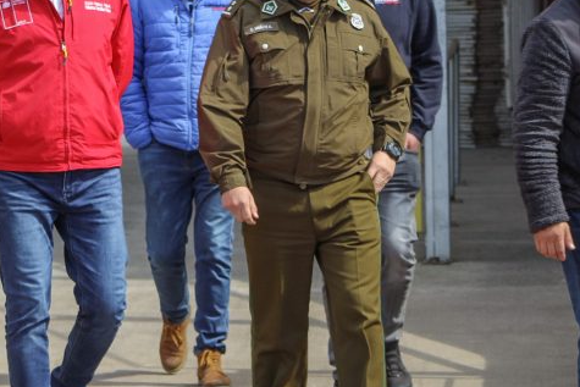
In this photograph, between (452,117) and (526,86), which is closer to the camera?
(526,86)

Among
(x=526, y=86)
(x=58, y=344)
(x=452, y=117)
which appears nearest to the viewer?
(x=526, y=86)

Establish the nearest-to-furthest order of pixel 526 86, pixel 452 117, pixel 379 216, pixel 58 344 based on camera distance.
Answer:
pixel 526 86, pixel 379 216, pixel 58 344, pixel 452 117

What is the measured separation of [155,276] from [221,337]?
49 cm

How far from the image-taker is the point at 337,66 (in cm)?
1012

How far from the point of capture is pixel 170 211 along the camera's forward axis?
12833 millimetres

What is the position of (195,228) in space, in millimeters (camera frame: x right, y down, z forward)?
(-396, 149, 12941)

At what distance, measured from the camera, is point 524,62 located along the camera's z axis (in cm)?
963

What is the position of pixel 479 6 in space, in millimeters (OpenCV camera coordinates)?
(1880, -1857, 30606)

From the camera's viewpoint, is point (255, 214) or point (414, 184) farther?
point (414, 184)

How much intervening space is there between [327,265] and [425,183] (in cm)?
723

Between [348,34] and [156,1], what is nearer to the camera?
[348,34]

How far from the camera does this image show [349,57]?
1016 centimetres

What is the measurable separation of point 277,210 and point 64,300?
6420 millimetres

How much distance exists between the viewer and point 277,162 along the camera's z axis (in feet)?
33.2

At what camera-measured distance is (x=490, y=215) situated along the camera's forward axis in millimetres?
21068

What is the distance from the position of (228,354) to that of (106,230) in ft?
12.5

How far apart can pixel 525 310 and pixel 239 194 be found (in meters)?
5.52

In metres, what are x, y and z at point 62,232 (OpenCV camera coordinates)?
(-0.76, 0.13, 10.32)

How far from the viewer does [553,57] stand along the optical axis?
937 centimetres

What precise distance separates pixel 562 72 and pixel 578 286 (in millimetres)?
691

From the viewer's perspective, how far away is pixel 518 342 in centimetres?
1400

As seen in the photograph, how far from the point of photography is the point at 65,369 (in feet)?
34.4
